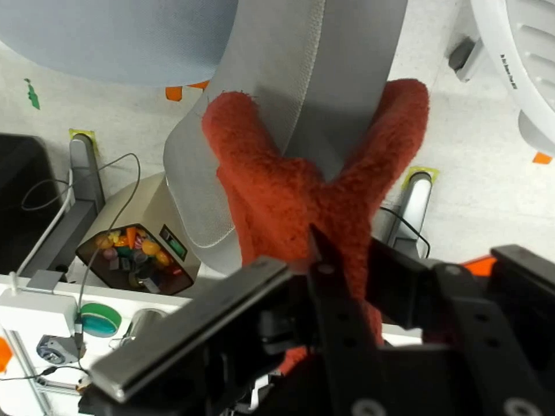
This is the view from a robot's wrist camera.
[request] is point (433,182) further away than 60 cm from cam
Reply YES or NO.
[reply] YES
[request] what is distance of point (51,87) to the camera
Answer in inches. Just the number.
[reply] 49.0
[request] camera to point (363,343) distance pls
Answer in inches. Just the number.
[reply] 3.4
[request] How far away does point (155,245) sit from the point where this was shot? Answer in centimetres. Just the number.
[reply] 130.9
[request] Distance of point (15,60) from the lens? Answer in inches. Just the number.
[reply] 47.3
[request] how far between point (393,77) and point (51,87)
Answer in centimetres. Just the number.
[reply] 98.3
